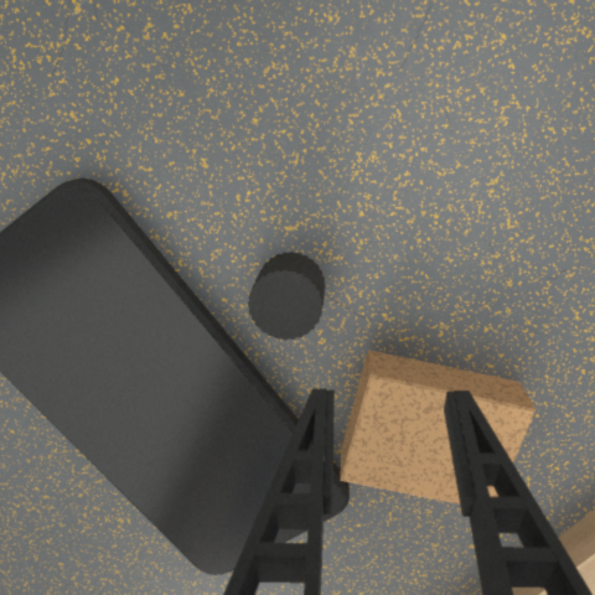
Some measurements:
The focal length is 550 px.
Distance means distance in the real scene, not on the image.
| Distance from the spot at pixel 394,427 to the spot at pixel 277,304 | 58mm |
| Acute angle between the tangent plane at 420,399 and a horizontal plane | 0 degrees |
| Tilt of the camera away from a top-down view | 21 degrees |
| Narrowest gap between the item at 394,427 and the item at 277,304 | 24mm |
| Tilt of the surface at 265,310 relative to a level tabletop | 0 degrees |
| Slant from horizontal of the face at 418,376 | 90 degrees |
